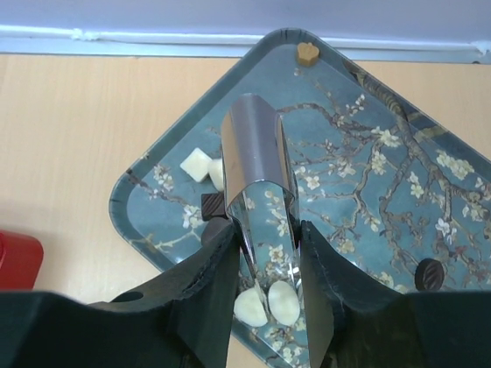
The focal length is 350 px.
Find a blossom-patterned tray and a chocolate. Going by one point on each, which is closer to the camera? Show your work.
Blossom-patterned tray: pixel (397, 193), depth ≈ 37.0 cm
Chocolate: pixel (431, 273), depth ≈ 33.5 cm
Compare the depths: 33.5 < 37.0
Closer to the camera: chocolate
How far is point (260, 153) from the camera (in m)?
0.14
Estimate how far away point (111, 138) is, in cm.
37.3
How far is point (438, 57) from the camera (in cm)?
44.3
